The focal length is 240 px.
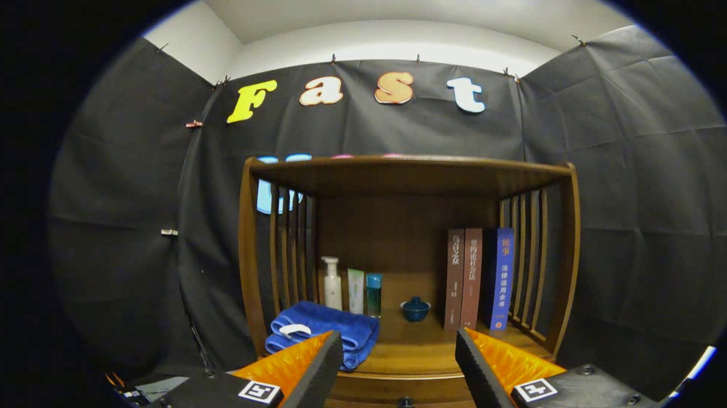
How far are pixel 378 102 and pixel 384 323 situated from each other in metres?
1.089

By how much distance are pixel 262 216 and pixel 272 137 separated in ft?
1.462

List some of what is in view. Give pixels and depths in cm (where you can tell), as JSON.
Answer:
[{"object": "countertop", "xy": [414, 347], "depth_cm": 38.5}, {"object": "closed drawer", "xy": [405, 386], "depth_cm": 27.7}, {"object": "folded blue towel", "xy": [325, 328]}]

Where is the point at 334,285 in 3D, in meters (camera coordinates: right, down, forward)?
(-0.076, 0.226, 0.560)

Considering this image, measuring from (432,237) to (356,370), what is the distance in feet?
1.472

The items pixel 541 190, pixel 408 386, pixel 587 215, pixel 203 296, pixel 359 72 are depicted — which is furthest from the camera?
pixel 359 72

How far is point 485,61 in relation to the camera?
116.4 cm

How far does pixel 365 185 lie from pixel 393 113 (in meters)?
0.732

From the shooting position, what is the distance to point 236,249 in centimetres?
103.3

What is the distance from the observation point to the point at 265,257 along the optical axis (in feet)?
3.247

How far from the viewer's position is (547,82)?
2.816 feet

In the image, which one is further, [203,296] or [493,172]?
[203,296]

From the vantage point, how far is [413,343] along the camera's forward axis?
40.3cm

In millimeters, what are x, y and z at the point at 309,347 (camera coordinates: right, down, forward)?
(-35, 90, 112)

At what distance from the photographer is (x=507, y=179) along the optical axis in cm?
38.1

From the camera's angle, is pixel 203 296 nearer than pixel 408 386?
No

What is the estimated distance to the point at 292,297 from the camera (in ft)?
1.693

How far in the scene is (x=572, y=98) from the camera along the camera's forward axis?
700mm
